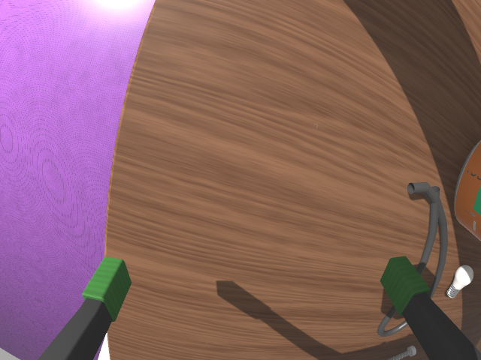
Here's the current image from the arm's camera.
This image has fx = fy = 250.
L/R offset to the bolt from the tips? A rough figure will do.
218 millimetres right
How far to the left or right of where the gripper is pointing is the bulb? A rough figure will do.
196 millimetres right
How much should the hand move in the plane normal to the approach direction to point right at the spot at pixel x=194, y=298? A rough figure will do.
37 millimetres left; 57 millimetres down
